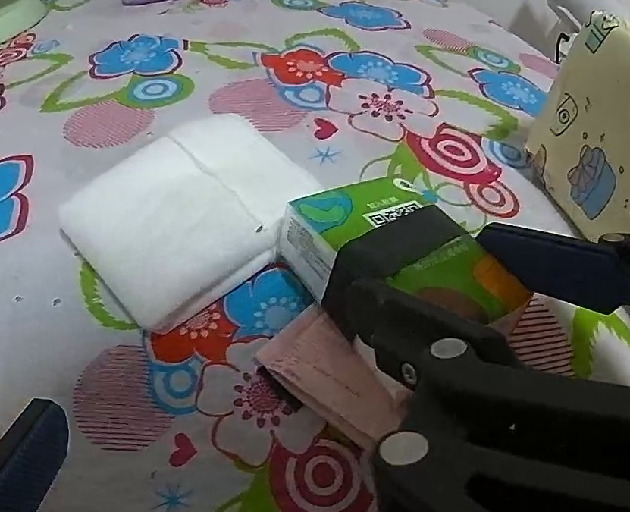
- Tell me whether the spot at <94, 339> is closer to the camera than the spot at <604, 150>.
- yes
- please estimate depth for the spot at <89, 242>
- 151 millimeters
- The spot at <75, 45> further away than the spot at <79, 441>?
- yes
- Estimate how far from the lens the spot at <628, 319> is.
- 177 millimeters
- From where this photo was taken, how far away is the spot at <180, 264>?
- 148 millimeters
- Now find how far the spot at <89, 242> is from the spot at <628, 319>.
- 228 millimeters
